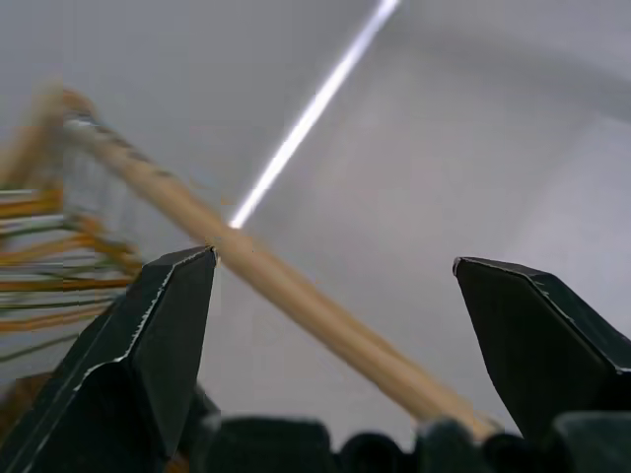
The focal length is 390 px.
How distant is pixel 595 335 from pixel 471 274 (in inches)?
1.42

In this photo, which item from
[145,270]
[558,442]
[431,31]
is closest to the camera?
[558,442]

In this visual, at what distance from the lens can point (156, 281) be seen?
7.2 centimetres

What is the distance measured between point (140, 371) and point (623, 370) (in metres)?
0.07

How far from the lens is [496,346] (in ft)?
0.27

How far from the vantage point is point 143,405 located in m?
0.06

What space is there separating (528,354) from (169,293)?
67 millimetres

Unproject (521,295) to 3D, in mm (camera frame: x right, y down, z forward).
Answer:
(41, 12, 75)

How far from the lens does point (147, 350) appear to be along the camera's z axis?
62 mm

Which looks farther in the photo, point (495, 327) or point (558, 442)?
point (495, 327)

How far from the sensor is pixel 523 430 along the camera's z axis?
0.241 feet

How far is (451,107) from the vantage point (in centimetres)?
83.5

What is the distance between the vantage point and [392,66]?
87.1cm

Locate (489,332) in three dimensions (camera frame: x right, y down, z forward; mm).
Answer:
(40, 22, 86)

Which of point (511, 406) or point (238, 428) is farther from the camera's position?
point (511, 406)

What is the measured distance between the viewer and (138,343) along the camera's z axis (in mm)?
60

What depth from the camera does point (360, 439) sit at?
6.3cm

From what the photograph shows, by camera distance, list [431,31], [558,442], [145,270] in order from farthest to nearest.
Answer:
1. [431,31]
2. [145,270]
3. [558,442]

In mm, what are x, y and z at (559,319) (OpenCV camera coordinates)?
(43, 14, 66)

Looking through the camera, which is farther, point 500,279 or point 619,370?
point 500,279

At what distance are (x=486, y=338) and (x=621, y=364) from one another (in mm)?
30
